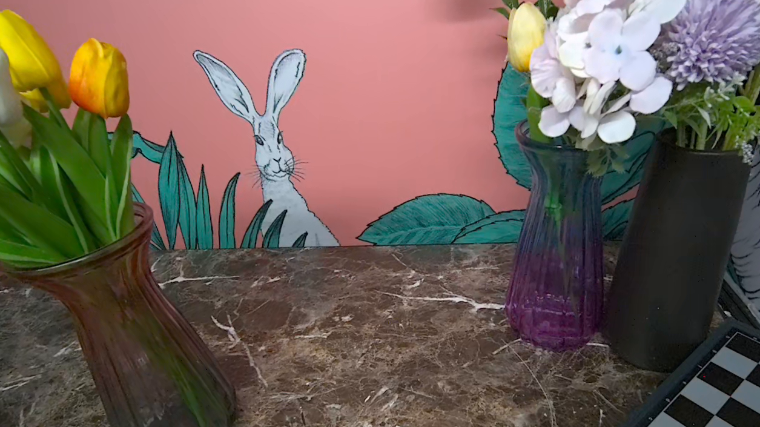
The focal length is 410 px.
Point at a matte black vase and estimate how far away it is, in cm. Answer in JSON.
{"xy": [688, 204], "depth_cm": 33.8}
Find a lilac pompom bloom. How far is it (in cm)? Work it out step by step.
Pixel: (713, 45)
Edge pixels: (686, 4), (751, 71)
Apparent span = sqrt((751 - 686)**2 + (71 - 4)**2) = 93 px
Actual span ~ 5.5 cm
Distance from the camera = focal length * actual span / apparent span = 410 * 5.5 / 93 = 24.2 cm
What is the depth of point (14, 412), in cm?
45.8
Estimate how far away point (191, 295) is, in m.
0.610
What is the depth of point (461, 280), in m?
0.580
